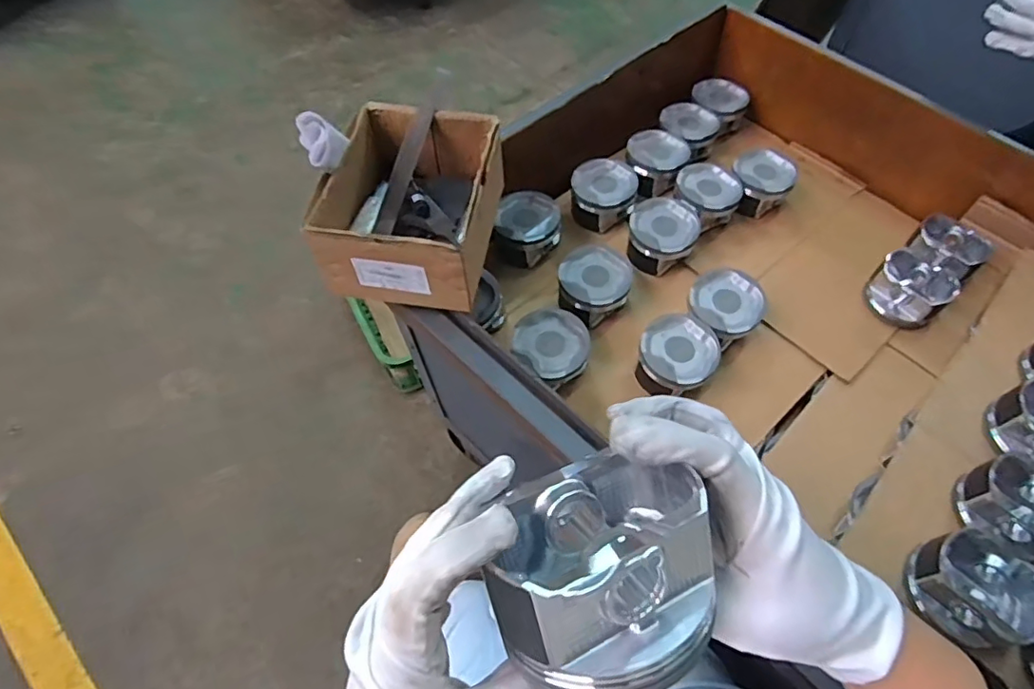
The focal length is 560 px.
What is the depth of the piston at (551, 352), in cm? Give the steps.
Endpoints: (511, 347), (591, 347)
Real span ≈ 9.4 cm
Span in pixels = 591 - 511 = 80 px
Depth = focal length * real span / span in pixels = 560 * 9.4 / 80 = 65.8 cm
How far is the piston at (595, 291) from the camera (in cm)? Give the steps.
Endpoints: (593, 245), (593, 328)
Real span ≈ 10.6 cm
Span in pixels = 328 - 245 = 83 px
Depth = focal length * real span / span in pixels = 560 * 10.6 / 83 = 71.5 cm
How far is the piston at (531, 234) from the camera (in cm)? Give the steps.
Endpoints: (527, 190), (527, 268)
Real span ≈ 10.6 cm
Span in pixels = 268 - 190 = 78 px
Depth = focal length * real span / span in pixels = 560 * 10.6 / 78 = 76.1 cm
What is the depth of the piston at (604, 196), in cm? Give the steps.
Endpoints: (603, 158), (603, 233)
Real span ≈ 10.7 cm
Span in pixels = 233 - 158 = 75 px
Depth = focal length * real span / span in pixels = 560 * 10.7 / 75 = 79.9 cm
